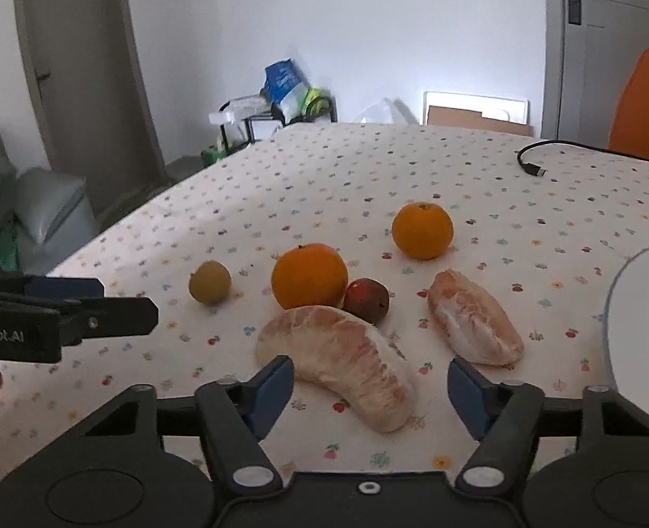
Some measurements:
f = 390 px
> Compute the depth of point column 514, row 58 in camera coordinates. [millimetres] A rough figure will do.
1292
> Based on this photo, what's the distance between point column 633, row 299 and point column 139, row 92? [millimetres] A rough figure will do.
2826
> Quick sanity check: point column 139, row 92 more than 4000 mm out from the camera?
No.
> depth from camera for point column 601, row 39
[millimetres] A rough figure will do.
1025
